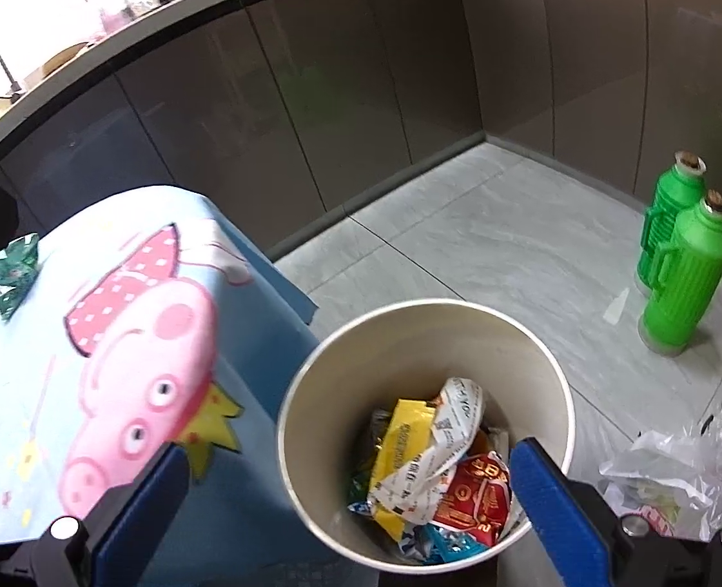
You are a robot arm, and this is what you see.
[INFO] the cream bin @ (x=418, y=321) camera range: 31.1 centimeters
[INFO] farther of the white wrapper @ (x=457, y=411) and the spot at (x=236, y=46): The spot at (x=236, y=46)
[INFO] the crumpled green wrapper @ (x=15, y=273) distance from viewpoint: 32.3 centimeters
